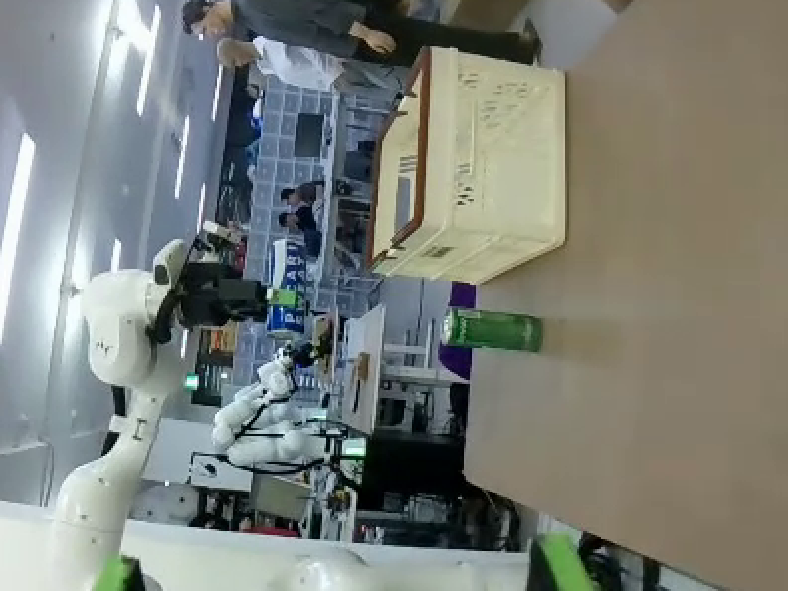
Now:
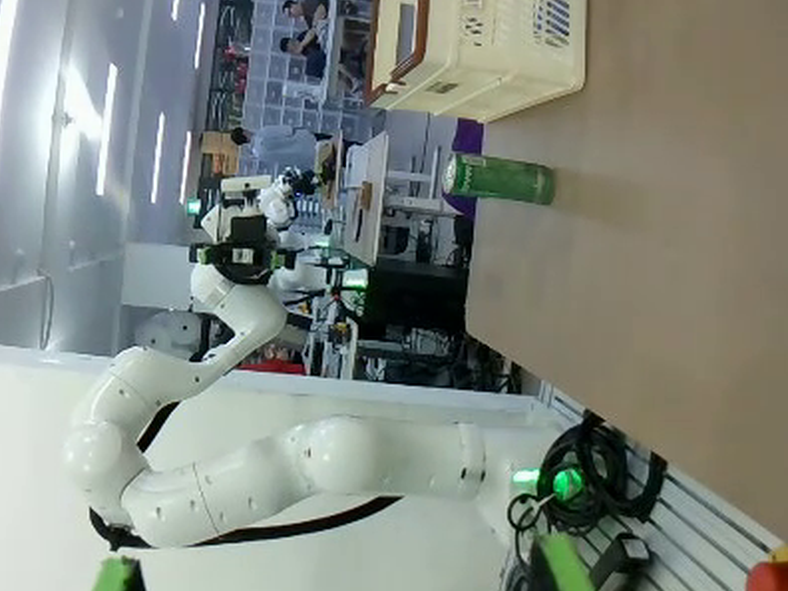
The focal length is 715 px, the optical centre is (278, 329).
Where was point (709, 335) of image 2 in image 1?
[684, 441]
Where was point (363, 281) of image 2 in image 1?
[361, 449]
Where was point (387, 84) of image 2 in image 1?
[387, 250]
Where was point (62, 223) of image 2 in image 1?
[65, 392]
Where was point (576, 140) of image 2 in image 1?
[560, 290]
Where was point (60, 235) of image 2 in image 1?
[62, 403]
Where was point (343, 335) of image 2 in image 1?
[342, 502]
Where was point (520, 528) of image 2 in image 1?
out of view
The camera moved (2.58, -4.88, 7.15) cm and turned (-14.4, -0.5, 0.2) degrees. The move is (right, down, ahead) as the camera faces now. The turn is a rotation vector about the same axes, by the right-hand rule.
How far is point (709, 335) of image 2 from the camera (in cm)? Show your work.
Same point in image 1: (684, 441)
Lens distortion: too large to triangulate
Depth ≈ 49.6 cm
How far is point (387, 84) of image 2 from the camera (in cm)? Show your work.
Same point in image 1: (387, 250)
Lens distortion: too large to triangulate
Depth ≈ 90.6 cm
